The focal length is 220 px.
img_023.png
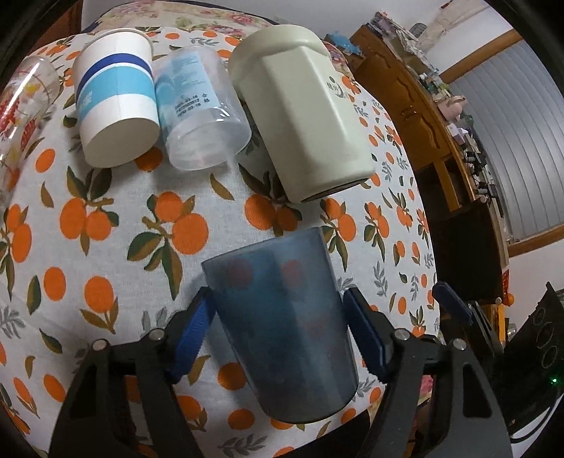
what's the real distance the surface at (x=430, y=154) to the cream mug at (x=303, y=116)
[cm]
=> 133.6
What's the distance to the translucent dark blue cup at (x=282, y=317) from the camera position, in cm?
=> 8.4
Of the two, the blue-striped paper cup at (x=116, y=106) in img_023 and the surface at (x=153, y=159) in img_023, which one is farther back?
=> surface at (x=153, y=159) in img_023
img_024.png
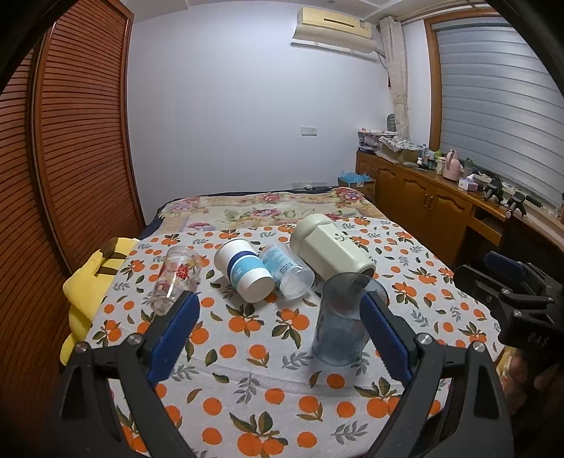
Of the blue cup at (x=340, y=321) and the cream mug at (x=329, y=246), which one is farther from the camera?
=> cream mug
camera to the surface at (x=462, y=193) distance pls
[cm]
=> 101.7
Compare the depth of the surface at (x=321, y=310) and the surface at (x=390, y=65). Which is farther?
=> surface at (x=390, y=65)
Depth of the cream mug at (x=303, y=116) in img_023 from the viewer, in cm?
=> 11.8
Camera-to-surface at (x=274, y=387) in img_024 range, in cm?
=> 19.3
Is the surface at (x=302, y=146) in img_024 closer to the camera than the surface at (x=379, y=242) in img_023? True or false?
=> False.
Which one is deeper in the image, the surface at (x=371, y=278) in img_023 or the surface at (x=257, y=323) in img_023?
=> surface at (x=371, y=278) in img_023
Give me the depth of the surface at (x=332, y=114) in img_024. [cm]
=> 202.8
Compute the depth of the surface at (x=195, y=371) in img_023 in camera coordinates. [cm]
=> 10.8
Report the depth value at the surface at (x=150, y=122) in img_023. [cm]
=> 9.4
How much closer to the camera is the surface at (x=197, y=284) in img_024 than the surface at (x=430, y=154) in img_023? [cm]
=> 67.9
